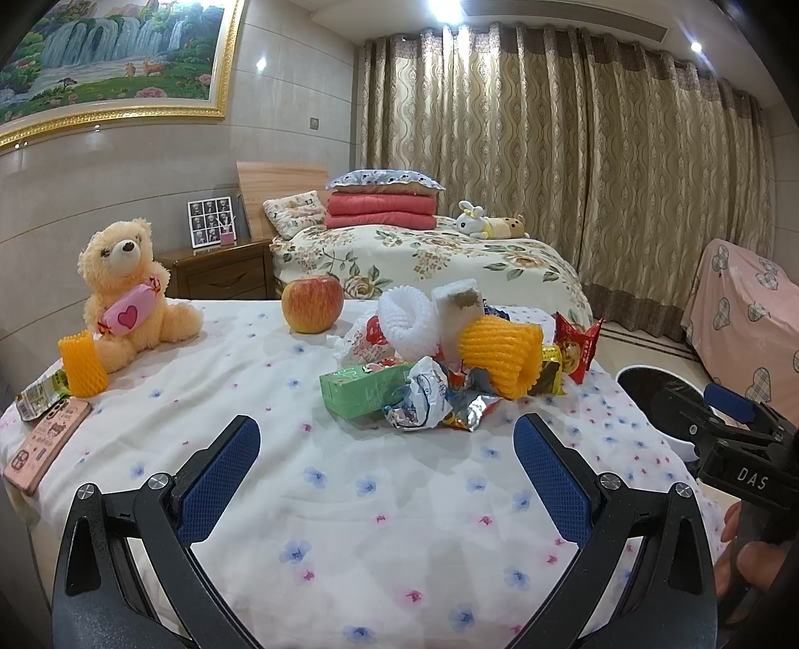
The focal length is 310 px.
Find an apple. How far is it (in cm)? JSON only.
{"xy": [312, 303], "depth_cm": 40.5}
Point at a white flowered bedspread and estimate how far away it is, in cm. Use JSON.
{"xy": [373, 260], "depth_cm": 124.2}
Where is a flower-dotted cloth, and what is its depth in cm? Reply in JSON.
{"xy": [356, 532], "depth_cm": 16.4}
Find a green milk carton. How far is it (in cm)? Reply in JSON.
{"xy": [359, 391], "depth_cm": 25.3}
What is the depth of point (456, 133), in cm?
188.6
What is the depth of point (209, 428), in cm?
23.9
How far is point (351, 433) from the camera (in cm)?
25.1
